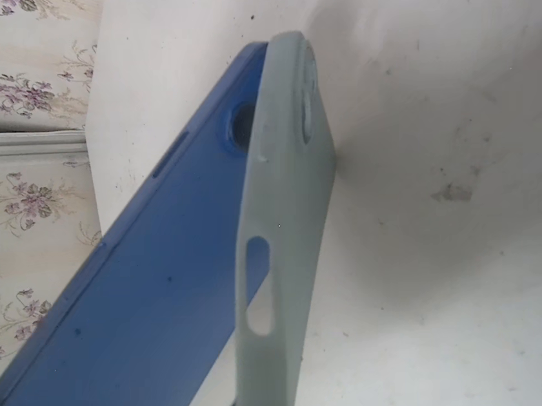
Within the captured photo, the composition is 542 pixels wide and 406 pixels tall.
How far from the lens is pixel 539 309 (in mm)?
129

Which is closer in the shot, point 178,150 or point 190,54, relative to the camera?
point 178,150

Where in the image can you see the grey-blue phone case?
(282, 203)

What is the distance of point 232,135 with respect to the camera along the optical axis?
0.14 m

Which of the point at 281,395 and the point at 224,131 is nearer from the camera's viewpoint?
the point at 281,395

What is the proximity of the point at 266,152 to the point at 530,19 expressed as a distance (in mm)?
83

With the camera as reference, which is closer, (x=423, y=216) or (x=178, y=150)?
(x=178, y=150)

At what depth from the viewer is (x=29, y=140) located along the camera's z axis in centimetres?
84.0

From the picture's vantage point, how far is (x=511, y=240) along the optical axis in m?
0.13

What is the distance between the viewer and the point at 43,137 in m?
0.85

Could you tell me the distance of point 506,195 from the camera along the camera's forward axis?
0.13m

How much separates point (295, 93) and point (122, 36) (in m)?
0.47

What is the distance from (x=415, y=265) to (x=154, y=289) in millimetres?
96

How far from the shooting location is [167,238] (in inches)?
5.46

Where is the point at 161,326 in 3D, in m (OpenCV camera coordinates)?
(-0.036, 0.038, 0.145)

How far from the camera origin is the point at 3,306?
2.442 feet

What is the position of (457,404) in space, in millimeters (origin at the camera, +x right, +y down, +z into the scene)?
(66, 66, 158)

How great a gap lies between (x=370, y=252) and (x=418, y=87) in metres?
0.07
